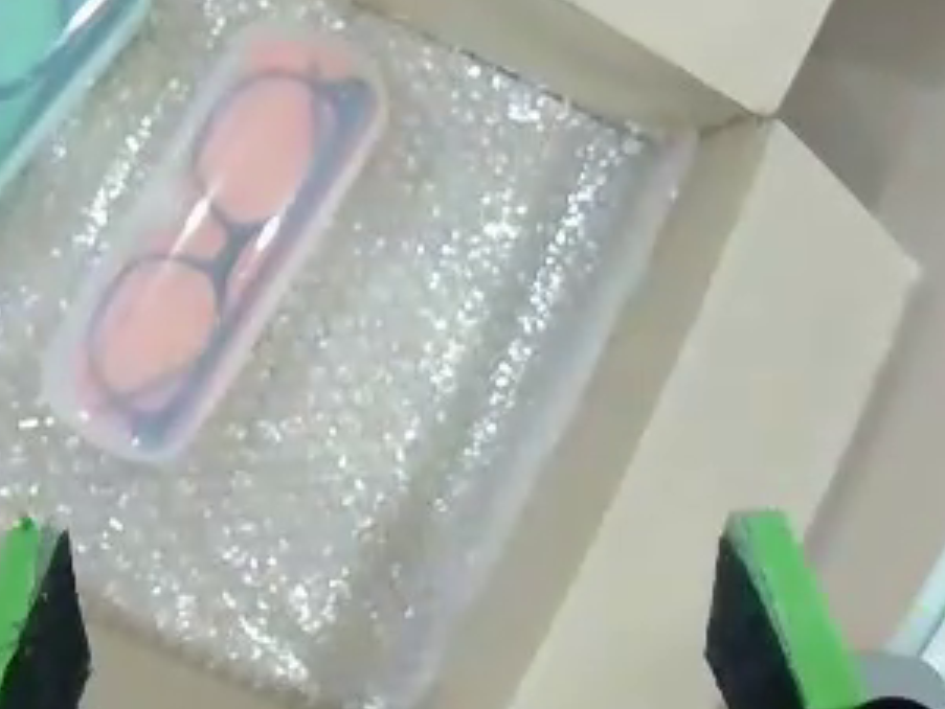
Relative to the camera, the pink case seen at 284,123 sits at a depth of 42 cm.
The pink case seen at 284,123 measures 6 cm across.
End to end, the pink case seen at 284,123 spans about 18 cm.
